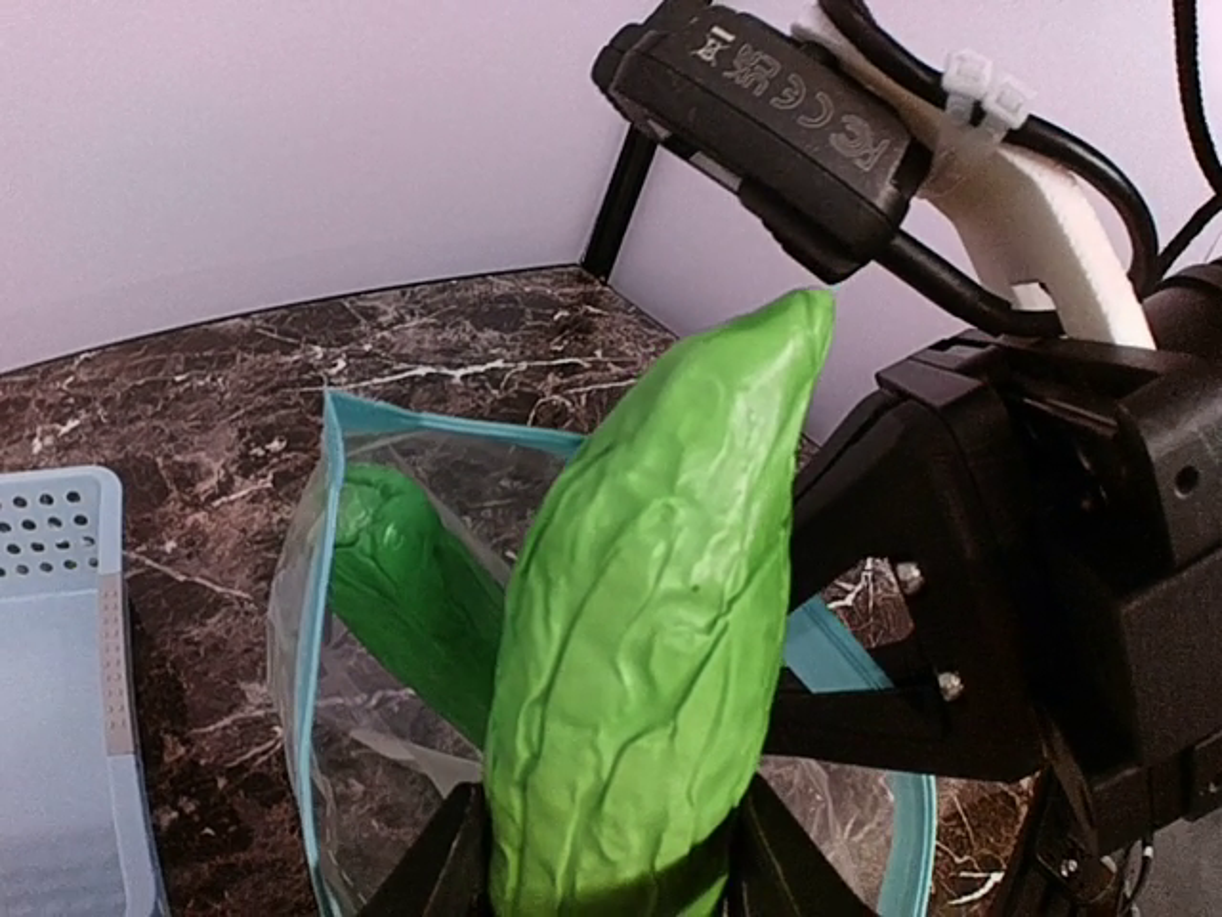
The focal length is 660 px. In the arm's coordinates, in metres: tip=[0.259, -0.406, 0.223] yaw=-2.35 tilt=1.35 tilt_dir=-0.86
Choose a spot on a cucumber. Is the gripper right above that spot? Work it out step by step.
Cucumber: at (646, 602)
Where the gripper would land: (609, 807)
Error right in the image ≈ -0.010 m, after correcting for the viewing angle (in raw pixels, the point is right of the landing spot)
Error up in the image ≈ 0.007 m
Image right, in the arm's axes = (cos(yaw), sin(yaw)) = (cos(-2.35), sin(-2.35)) = (-0.703, -0.711)
Image up, in the arm's axes = (-sin(yaw), cos(yaw)) = (0.711, -0.703)
Move = error right × image right + error up × image up = -0.010 × (-0.703, -0.711) + 0.007 × (0.711, -0.703) = (0.012, 0.002) m
New position = tip + move = (0.259, -0.406) + (0.012, 0.002) = (0.271, -0.404) m
Distance to move = √(0.012² + 0.002²) = 0.012 m
Lined up (within 0.02 m)? 0.012 < 0.02, so yes
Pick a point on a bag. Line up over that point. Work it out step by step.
Bag: at (375, 759)
Where the gripper would land: (609, 807)
Error right in the image ≈ -0.047 m
Error up in the image ≈ 0.094 m
Image right, in the arm's axes = (cos(yaw), sin(yaw)) = (cos(-2.35), sin(-2.35)) = (-0.703, -0.711)
Image up, in the arm's axes = (-sin(yaw), cos(yaw)) = (0.711, -0.703)
Move = error right × image right + error up × image up = -0.047 × (-0.703, -0.711) + 0.094 × (0.711, -0.703) = (0.100, -0.033) m
New position = tip + move = (0.259, -0.406) + (0.100, -0.033) = (0.359, -0.439) m
Distance to move = √(0.100² + (-0.033)²) = 0.105 m
Lined up already (within 0.02 m)? 0.105 ≥ 0.02, so no
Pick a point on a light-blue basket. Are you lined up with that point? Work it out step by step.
Light-blue basket: at (52, 581)
Where the gripper would land: (609, 807)
Error right in the image ≈ -0.243 m
Error up in the image ≈ 0.128 m
Image right, in the arm's axes = (cos(yaw), sin(yaw)) = (cos(-2.35), sin(-2.35)) = (-0.703, -0.711)
Image up, in the arm's axes = (-sin(yaw), cos(yaw)) = (0.711, -0.703)
Move = error right × image right + error up × image up = -0.243 × (-0.703, -0.711) + 0.128 × (0.711, -0.703) = (0.262, 0.083) m
New position = tip + move = (0.259, -0.406) + (0.262, 0.083) = (0.521, -0.323) m
Distance to move = √(0.262² + 0.083²) = 0.275 m
Lined up (within 0.02 m)? 0.275 ≥ 0.02, so no
